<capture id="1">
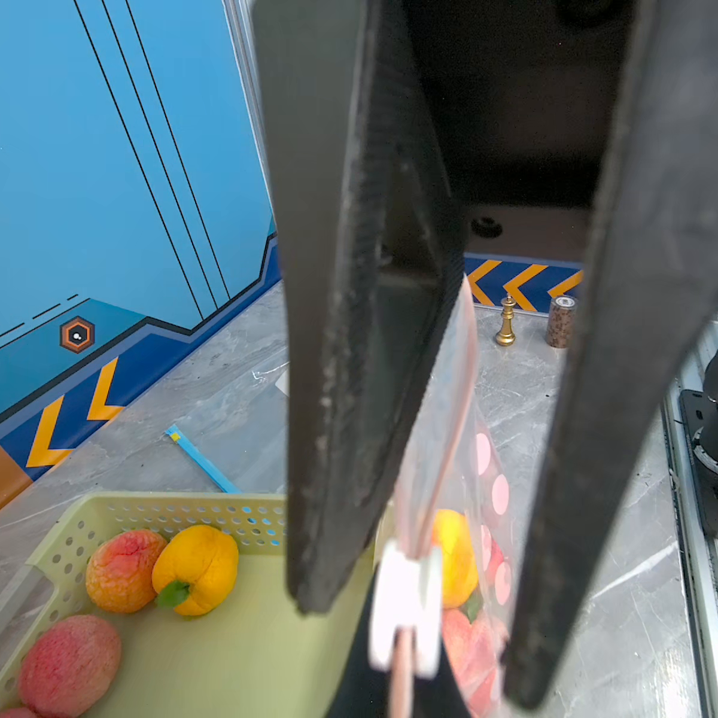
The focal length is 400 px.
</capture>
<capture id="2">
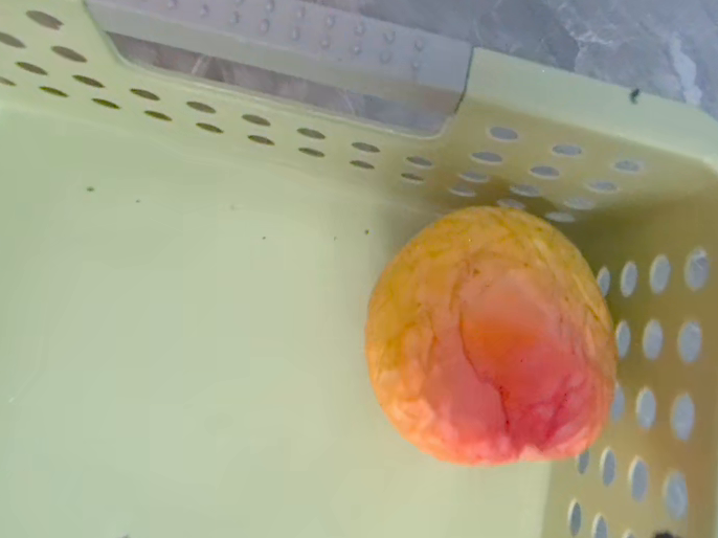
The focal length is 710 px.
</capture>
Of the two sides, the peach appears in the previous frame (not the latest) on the left.
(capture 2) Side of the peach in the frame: right.
